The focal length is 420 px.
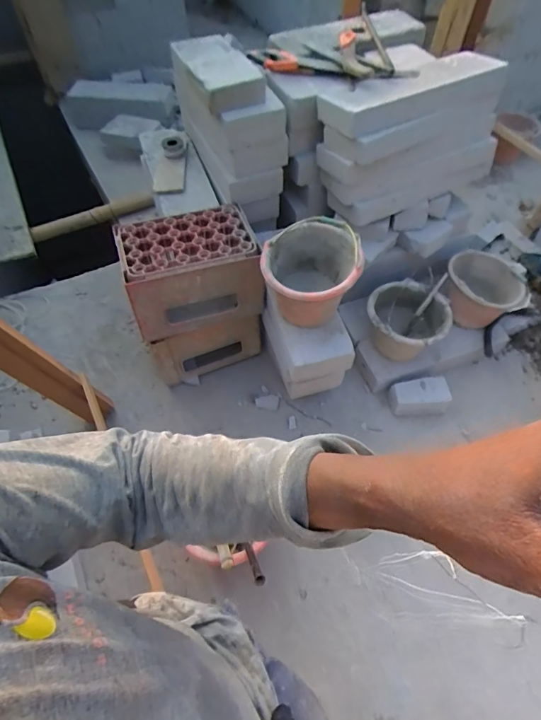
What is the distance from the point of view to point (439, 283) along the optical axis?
1.644 metres

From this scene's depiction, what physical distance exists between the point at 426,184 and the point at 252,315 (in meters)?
0.804

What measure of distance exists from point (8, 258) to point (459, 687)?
2.449 meters

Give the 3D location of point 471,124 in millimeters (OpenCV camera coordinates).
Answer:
(709, -829, 1493)

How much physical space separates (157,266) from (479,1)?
7.175 ft

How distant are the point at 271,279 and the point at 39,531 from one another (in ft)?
3.427

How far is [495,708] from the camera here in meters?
1.145

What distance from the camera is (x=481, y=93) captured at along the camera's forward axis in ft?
4.708

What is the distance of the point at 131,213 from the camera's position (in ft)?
8.236

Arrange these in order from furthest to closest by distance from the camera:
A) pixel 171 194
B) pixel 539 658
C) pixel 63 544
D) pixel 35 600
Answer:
pixel 171 194 → pixel 539 658 → pixel 63 544 → pixel 35 600

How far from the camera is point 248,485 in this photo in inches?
10.71

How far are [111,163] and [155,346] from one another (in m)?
1.585

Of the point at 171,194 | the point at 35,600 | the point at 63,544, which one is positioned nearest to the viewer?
the point at 35,600

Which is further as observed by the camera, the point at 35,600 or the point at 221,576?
the point at 221,576

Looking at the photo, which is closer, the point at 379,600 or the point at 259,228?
the point at 379,600

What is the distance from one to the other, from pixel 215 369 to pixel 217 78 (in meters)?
1.070

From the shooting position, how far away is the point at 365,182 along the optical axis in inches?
57.26

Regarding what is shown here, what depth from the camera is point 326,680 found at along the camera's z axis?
122.8 centimetres

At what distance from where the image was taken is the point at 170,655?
1.017ft

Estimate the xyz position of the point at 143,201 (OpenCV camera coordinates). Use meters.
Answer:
(-0.743, -0.929, 2.478)

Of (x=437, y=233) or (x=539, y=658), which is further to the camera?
(x=437, y=233)

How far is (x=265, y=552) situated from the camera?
1365mm

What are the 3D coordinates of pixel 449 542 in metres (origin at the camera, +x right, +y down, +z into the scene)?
(0.080, 0.082, 0.190)
